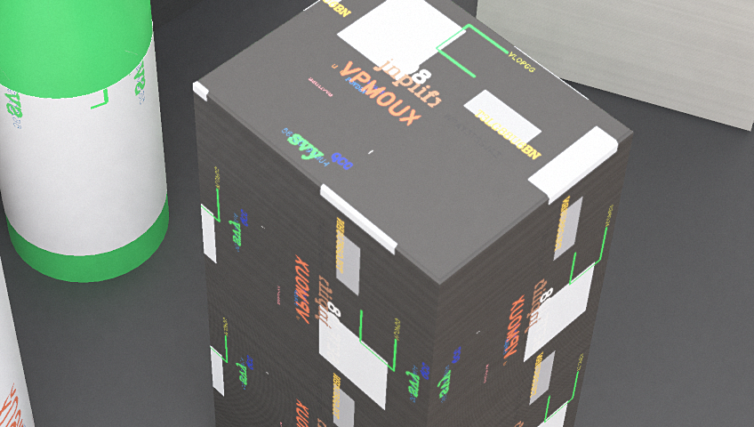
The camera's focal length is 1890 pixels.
Estimate how far from the lens point 90,86 is. In cm, please. A rough figure will do. Return JSON. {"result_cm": 57}
Distance between point 168,236 and point 207,361 please
In cm, please. A rough figure will do. Return JSON. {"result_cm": 6}
Find the real distance, not the image one, between point 307,251 and point 726,11. In cm, please. A rough figure will do. Return JSON. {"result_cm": 24}
Compute the depth of point 307,251 in camera coordinates. In cm, please. A rough figure will do. Return JSON. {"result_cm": 48}
